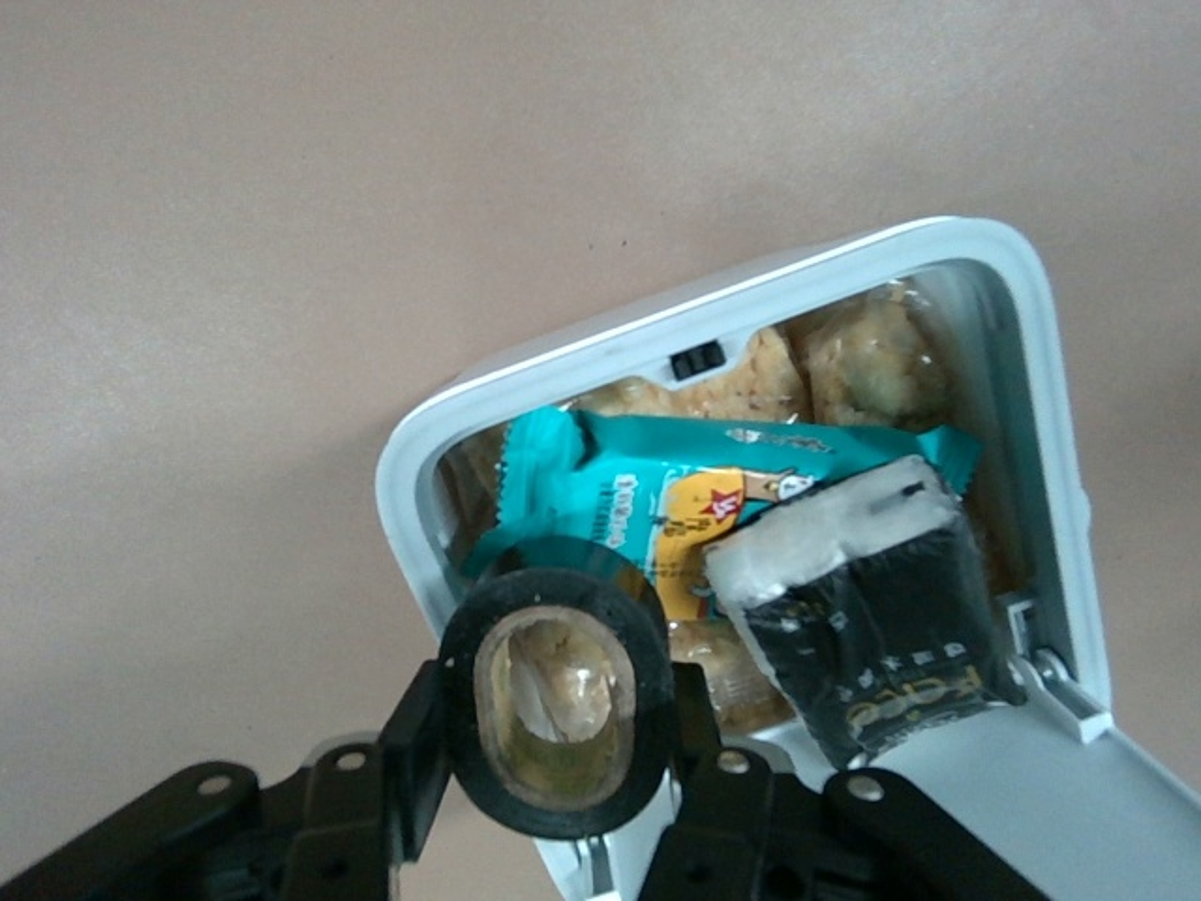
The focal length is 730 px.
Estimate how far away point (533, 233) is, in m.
0.253
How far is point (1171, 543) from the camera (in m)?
0.301
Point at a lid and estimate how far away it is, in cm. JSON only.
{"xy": [1053, 787], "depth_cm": 17.4}
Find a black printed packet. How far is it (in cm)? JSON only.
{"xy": [852, 586], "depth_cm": 14.4}
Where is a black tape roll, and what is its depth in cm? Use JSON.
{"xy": [569, 590], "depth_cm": 13.5}
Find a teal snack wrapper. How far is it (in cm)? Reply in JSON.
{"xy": [644, 487], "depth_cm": 15.8}
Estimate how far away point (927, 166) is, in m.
0.257
